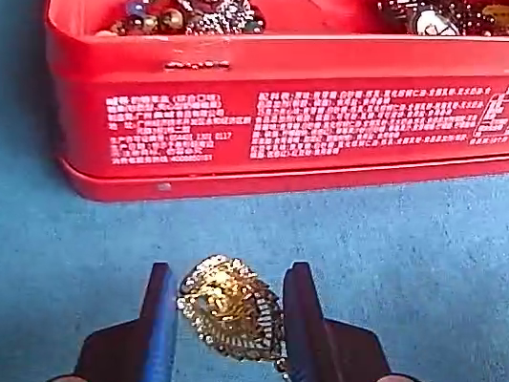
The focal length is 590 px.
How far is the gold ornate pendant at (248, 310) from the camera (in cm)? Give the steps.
Physical span ≈ 1.9 cm
Opposite edges: (212, 349), (271, 287)
Span in pixels = √((271 − 212)² + (349 − 287)²) = 86 px
Distance = focal length × physical span ÷ span in pixels = 590 × 1.9 ÷ 86 = 13.0 cm
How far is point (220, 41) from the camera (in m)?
0.15
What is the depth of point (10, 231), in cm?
18.2
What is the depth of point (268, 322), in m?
0.12
